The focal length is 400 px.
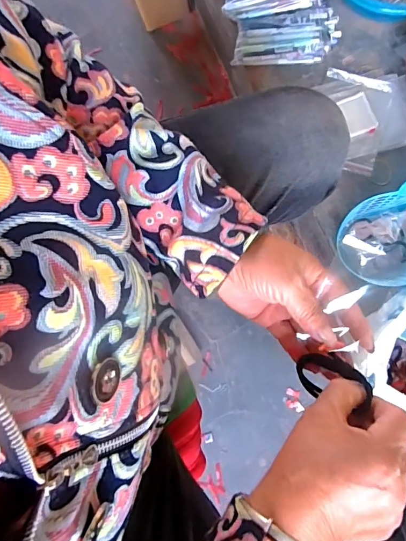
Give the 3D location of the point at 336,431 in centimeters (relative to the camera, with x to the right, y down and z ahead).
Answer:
(8.9, 10.4, 26.5)

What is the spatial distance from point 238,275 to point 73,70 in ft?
0.637

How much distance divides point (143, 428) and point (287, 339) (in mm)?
129

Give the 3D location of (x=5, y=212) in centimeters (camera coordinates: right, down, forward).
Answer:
(-8.9, -2.8, 19.5)

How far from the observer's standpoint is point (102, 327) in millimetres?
233

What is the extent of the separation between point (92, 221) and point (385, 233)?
0.442 meters

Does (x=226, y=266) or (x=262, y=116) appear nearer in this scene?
(x=226, y=266)

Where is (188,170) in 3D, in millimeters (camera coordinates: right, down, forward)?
(-9, -77, 303)

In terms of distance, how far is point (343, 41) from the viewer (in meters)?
0.654

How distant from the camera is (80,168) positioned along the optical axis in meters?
0.211

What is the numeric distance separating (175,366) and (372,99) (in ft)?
1.856

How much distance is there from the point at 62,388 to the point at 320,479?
0.528 ft

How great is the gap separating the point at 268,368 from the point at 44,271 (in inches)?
26.81

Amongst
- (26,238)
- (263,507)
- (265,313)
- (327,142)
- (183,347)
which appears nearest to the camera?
(26,238)

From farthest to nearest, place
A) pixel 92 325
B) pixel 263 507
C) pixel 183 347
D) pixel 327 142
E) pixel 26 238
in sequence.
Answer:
pixel 183 347 > pixel 327 142 > pixel 263 507 > pixel 92 325 > pixel 26 238

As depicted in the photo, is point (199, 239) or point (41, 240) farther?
point (199, 239)

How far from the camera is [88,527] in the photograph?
227mm

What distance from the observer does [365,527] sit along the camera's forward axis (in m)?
0.254

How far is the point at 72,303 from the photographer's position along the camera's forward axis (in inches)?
8.41

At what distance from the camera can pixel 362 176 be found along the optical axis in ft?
2.062

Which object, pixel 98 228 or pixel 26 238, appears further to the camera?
pixel 98 228

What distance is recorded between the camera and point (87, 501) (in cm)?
23.4

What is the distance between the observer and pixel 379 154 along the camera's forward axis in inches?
25.19
